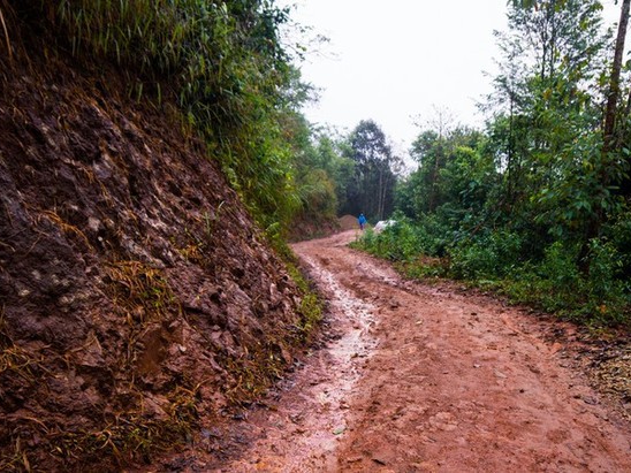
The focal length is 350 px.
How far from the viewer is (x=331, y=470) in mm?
2206

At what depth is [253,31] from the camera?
6097 mm

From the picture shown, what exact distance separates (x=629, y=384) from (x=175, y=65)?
18.3ft

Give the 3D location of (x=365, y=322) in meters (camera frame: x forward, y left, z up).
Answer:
(5.48, -0.80, -1.35)

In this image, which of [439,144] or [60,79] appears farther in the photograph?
[439,144]

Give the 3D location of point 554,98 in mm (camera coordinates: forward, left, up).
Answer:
(6139, -4289, 2471)

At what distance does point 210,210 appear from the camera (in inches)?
155

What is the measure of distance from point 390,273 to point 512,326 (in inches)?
183

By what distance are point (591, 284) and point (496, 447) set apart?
167 inches

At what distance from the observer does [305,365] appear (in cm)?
373

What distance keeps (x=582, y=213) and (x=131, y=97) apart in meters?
6.82

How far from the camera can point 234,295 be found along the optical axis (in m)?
3.54

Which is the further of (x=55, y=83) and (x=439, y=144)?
(x=439, y=144)

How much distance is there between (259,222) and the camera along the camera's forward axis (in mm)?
5466

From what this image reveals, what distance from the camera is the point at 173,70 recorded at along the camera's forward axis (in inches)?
161

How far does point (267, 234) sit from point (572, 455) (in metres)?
4.38

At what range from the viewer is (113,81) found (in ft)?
11.5

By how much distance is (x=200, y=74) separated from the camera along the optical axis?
4.14 meters

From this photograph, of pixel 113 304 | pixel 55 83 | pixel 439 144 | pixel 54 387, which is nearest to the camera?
pixel 54 387

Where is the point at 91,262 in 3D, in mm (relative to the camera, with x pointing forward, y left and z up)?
(2388, 1478, -177)

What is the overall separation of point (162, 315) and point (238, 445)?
1058mm

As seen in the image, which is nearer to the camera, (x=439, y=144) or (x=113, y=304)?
(x=113, y=304)

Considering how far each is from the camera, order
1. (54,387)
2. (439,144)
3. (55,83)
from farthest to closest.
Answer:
(439,144) > (55,83) > (54,387)
